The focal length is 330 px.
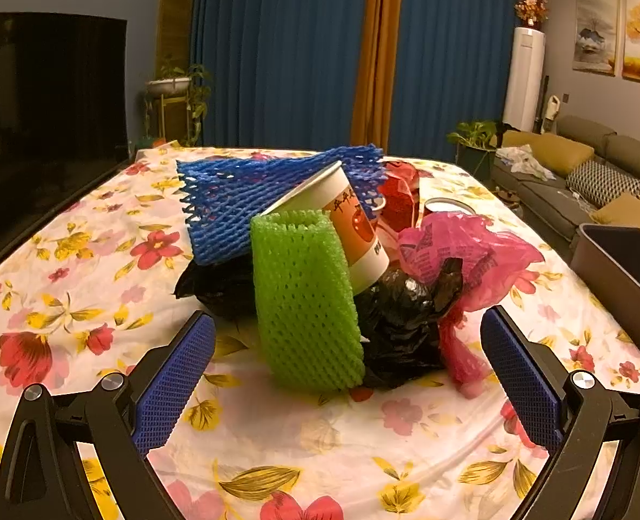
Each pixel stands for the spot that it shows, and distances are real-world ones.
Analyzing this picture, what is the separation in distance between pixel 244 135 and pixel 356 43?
141.6 cm

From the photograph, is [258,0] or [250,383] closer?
[250,383]

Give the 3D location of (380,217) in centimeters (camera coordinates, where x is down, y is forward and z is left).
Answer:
(-4.3, 33.0, -6.1)

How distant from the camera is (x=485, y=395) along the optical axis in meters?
0.21

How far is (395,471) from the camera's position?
0.549ft

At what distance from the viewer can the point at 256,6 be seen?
238.2cm

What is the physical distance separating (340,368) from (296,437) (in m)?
0.05

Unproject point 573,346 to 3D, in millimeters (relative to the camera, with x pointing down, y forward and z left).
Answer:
(93, 241, -239)

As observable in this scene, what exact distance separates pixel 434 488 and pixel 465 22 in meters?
3.60

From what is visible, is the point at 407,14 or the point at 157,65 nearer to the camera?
the point at 157,65

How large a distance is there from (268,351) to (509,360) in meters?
0.16

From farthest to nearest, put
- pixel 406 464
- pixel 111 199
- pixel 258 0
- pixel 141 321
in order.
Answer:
pixel 258 0
pixel 111 199
pixel 141 321
pixel 406 464

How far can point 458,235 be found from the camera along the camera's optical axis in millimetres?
198

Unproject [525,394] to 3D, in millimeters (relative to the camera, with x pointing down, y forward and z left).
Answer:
(38, 71, -53)

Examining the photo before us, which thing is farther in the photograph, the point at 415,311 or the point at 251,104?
the point at 251,104

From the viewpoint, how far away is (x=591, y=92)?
188.1 centimetres

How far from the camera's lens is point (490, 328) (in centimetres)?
9.7

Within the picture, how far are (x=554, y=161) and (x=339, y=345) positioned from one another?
2.71 meters

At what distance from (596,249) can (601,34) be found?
3.06 metres

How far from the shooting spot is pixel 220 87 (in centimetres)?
278.9

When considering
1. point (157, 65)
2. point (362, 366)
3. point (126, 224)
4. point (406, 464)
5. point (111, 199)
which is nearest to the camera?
point (406, 464)

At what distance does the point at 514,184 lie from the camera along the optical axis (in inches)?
76.47

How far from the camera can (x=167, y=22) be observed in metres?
1.99
